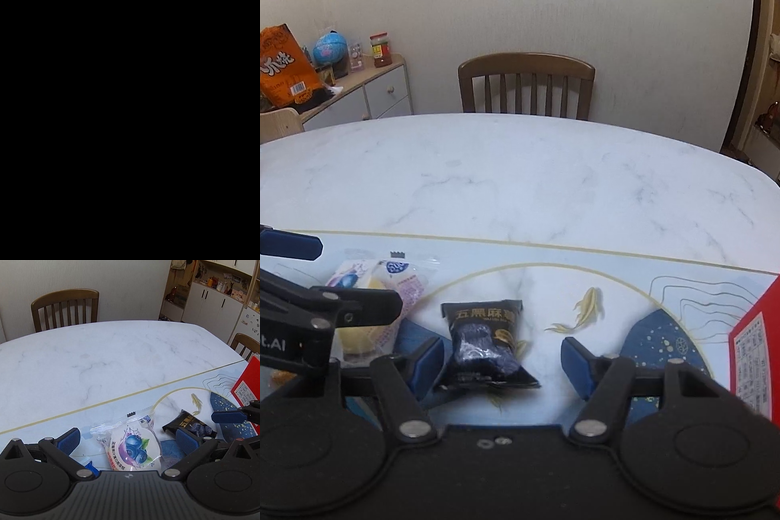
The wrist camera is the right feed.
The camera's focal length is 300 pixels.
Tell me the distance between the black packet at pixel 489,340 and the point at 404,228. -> 6.4 inches
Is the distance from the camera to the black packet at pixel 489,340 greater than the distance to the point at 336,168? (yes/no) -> no
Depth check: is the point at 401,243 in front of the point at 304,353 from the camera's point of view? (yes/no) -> no
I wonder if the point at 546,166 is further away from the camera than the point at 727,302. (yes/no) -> yes
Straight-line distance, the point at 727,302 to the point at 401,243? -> 11.8 inches
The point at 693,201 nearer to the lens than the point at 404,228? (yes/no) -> no
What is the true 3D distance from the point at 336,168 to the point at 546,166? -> 11.6 inches
